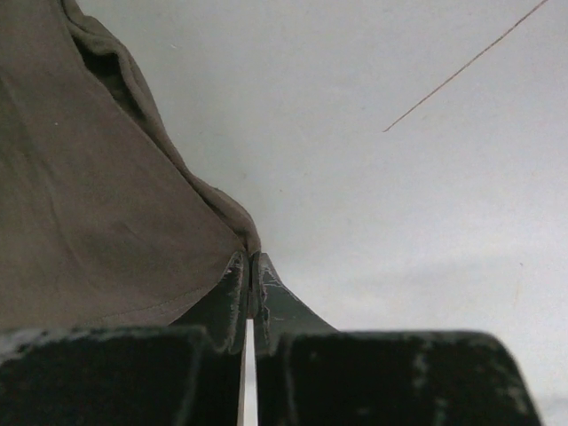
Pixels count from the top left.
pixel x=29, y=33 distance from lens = 12.1 cm
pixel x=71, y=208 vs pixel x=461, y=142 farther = Pixel x=71, y=208
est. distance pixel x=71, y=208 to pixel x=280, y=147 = 9.0 cm
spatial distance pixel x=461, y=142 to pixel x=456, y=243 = 3.5 cm
